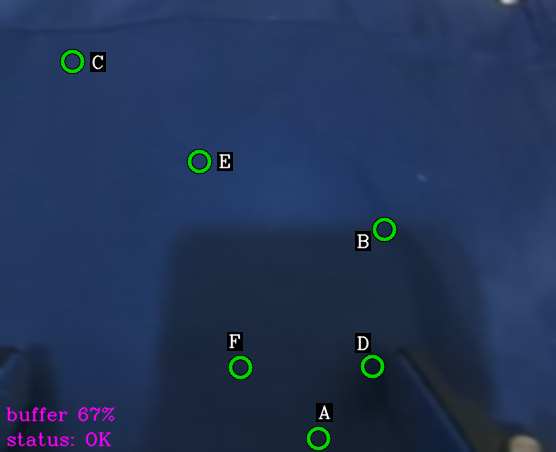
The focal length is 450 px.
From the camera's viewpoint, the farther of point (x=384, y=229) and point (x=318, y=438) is point (x=384, y=229).
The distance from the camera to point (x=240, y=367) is 4 inches.
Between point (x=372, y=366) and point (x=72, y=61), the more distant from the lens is point (x=72, y=61).
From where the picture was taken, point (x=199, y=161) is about 6 inches away.
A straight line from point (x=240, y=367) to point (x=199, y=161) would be 3 inches long.
